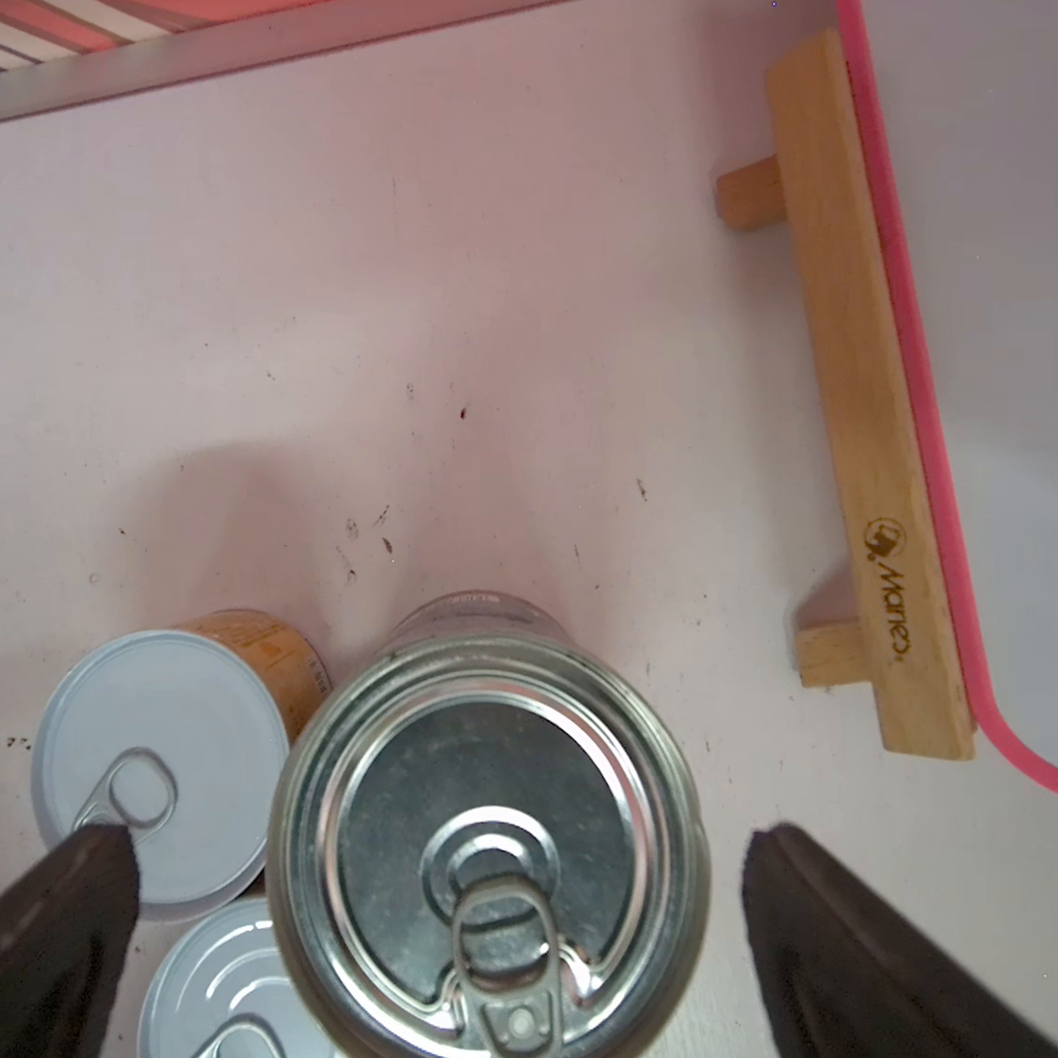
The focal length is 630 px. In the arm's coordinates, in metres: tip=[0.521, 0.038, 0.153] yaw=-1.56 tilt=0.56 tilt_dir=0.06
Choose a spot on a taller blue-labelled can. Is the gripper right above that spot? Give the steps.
Taller blue-labelled can: pixel (488, 851)
Spot straight below the gripper: (459, 790)
Offset right in the image ≈ 0.006 m
Offset up in the image ≈ -0.012 m
Image right, in the arm's axes = (cos(yaw), sin(yaw)) = (cos(-1.56), sin(-1.56)) = (0.011, -1.000)
Image up, in the arm's axes = (-sin(yaw), cos(yaw)) = (1.000, 0.011)
Move = offset right × image right + offset up × image up = 0.006 × (0.011, -1.000) + (-0.012) × (1.000, 0.011) = (-0.012, -0.006) m
Target = tip + move = (0.521, 0.038) + (-0.012, -0.006) = (0.509, 0.032) m
Length of the move = √((-0.012)² + (-0.006)²) = 0.013 m
Lined up (within 0.02 m)? 0.013 < 0.02, so yes
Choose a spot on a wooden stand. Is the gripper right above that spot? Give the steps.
Wooden stand: pixel (858, 428)
Spot straight below the gripper: (459, 790)
Offset right in the image ≈ 0.111 m
Offset up in the image ≈ 0.079 m
Image right, in the arm's axes = (cos(yaw), sin(yaw)) = (cos(-1.56), sin(-1.56)) = (0.011, -1.000)
Image up, in the arm's axes = (-sin(yaw), cos(yaw)) = (1.000, 0.011)
Move = offset right × image right + offset up × image up = 0.111 × (0.011, -1.000) + 0.079 × (1.000, 0.011) = (0.080, -0.110) m
Target = tip + move = (0.521, 0.038) + (0.080, -0.110) = (0.601, -0.072) m
Length of the move = √(0.080² + (-0.110)²) = 0.136 m
Lined up (within 0.02 m)? 0.136 ≥ 0.02, so no
